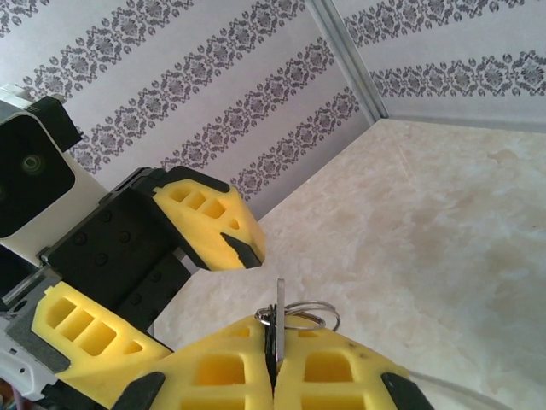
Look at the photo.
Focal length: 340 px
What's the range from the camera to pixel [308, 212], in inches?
Roughly 27.3 in

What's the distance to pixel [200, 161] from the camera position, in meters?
Roughly 0.767 m

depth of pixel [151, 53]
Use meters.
Roughly 0.671 m

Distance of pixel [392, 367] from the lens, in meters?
Roughly 0.065 m

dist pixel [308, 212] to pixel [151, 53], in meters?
Roughly 0.451 m

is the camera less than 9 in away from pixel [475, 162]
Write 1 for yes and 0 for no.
0

